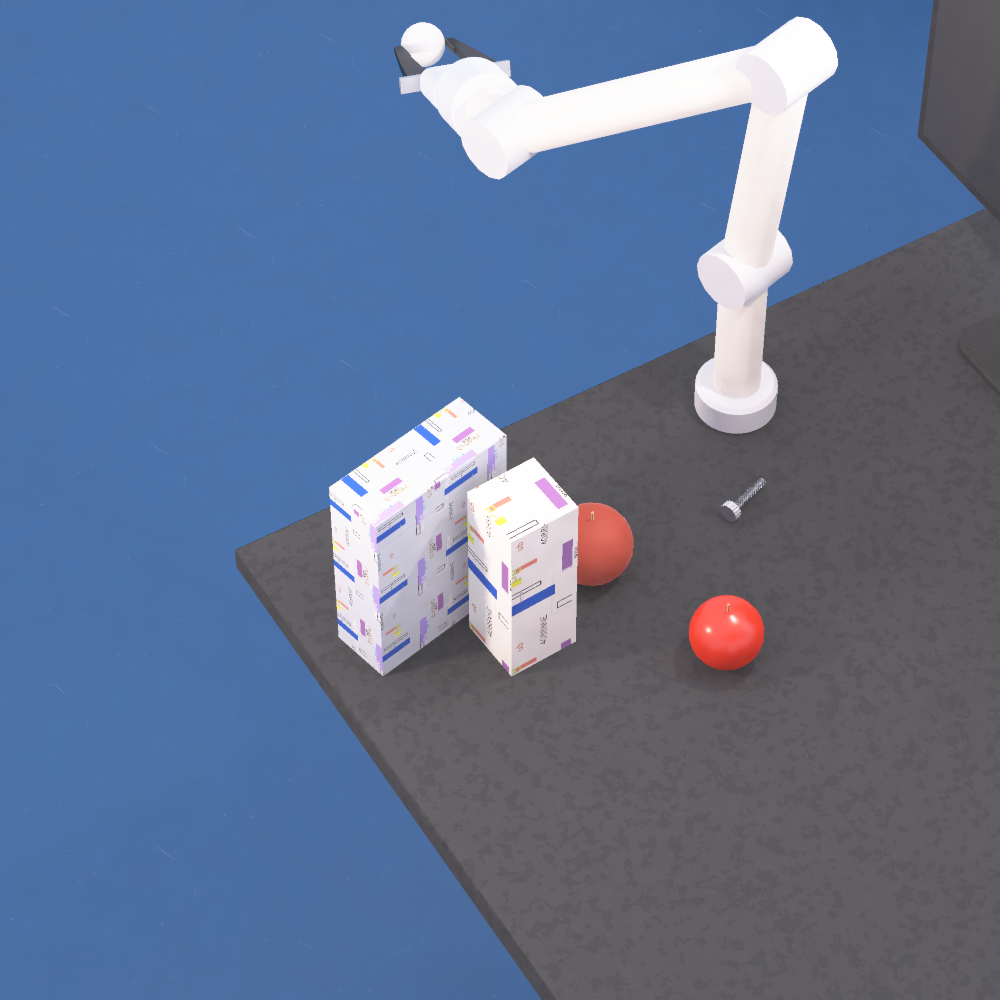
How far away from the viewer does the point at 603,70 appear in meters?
5.03

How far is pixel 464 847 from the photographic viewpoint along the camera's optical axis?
122.80 inches

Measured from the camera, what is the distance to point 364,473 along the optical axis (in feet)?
10.21

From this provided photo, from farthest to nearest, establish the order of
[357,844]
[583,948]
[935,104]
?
1. [357,844]
2. [935,104]
3. [583,948]

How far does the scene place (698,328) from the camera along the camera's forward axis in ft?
15.48

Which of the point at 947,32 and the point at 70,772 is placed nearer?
the point at 947,32

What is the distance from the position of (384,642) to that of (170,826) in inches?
42.66

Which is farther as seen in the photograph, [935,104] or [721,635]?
[935,104]

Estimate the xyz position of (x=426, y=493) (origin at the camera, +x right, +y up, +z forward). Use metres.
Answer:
(-0.063, 0.006, 3.101)

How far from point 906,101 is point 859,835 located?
2.06 metres

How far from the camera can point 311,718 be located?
14.158ft

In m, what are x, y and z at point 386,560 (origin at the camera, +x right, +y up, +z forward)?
(-0.099, -0.053, 3.119)

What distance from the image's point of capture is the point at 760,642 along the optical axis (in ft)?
10.55

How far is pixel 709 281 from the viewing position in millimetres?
3291

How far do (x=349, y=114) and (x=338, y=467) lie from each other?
0.64 m

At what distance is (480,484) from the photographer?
3.16m

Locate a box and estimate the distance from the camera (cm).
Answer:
(522,566), 312.5 cm

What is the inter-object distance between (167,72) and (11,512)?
2.663 feet
